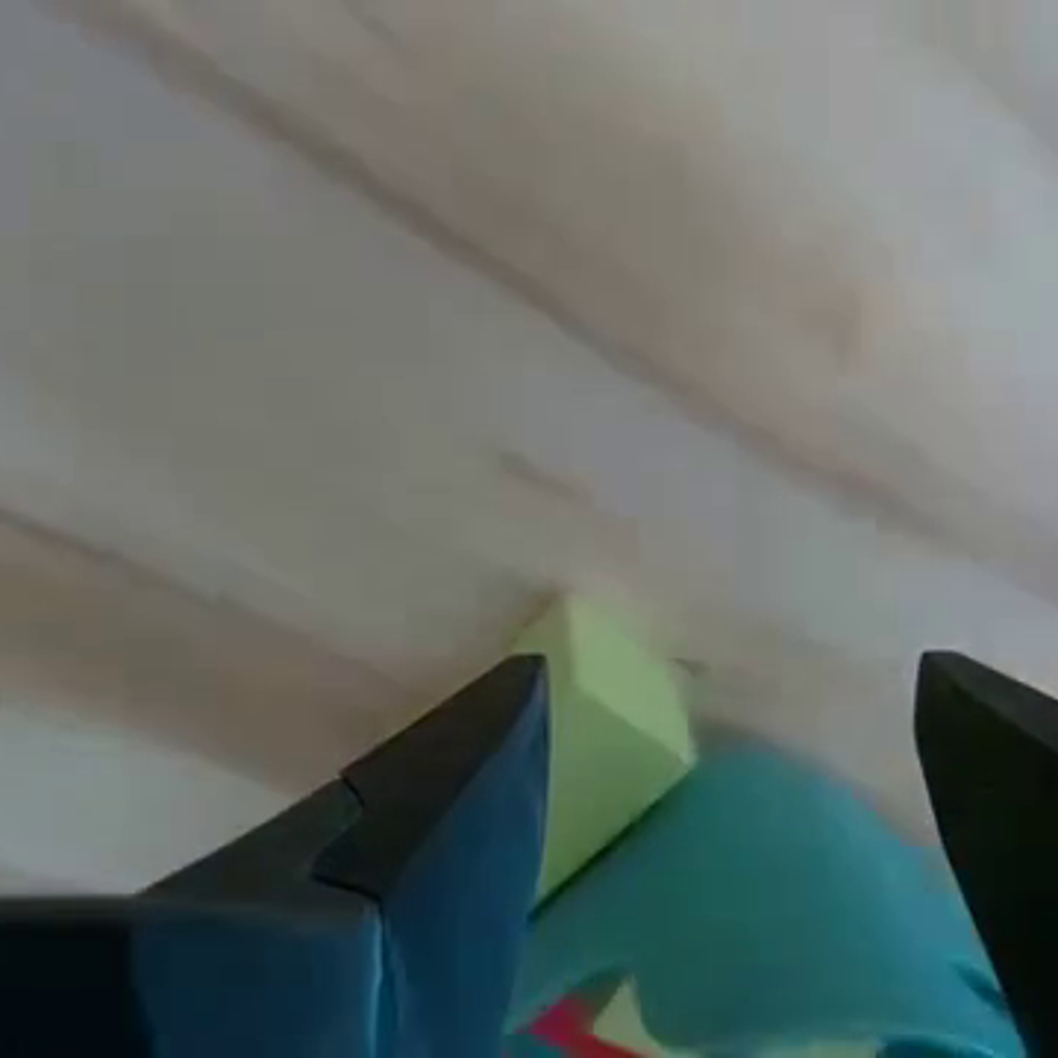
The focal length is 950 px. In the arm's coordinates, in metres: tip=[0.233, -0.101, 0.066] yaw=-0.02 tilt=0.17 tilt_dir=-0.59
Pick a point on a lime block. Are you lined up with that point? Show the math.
Lime block: pixel (595, 721)
Where the gripper would land: (652, 461)
Error right in the image ≈ -0.014 m
Error up in the image ≈ -0.035 m
Image right, in the arm's axes = (cos(yaw), sin(yaw)) = (cos(-0.02), sin(-0.02)) = (1.000, -0.020)
Image up, in the arm's axes = (-sin(yaw), cos(yaw)) = (0.020, 1.000)
Move = error right · image right + error up · image up = -0.014 · (1.000, -0.020) + (-0.035) · (0.020, 1.000) = (-0.015, -0.035) m
Goal = tip + move = (0.233, -0.101) + (-0.015, -0.035) = (0.218, -0.136) m
Distance to move = √((-0.015)² + (-0.035)²) = 0.038 m
Lined up (within 0.02 m)? 0.038 ≥ 0.02, so no
